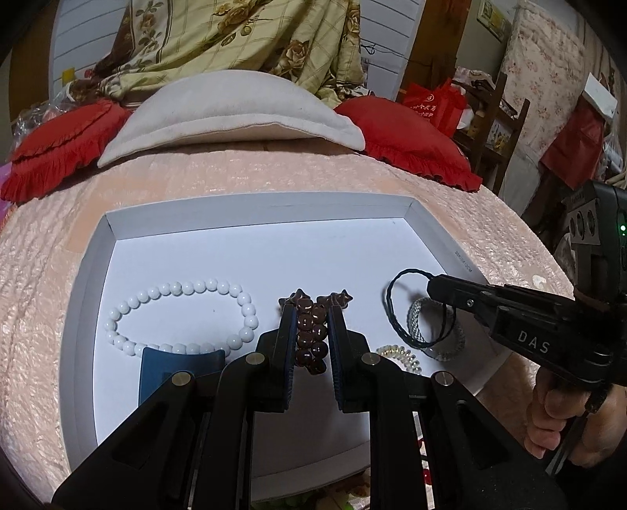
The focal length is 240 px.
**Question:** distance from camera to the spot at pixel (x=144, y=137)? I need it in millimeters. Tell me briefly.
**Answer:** Looks like 259 mm.

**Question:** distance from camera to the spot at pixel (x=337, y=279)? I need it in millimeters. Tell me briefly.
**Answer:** Looks like 200 mm.

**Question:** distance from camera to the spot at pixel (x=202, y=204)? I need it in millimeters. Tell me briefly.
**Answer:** Looks like 194 mm.

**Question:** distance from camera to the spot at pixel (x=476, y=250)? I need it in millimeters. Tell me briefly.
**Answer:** Looks like 281 mm.

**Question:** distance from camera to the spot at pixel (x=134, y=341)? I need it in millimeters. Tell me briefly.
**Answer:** Looks like 125 mm.

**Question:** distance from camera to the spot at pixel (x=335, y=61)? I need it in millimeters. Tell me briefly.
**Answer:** Looks like 735 mm.

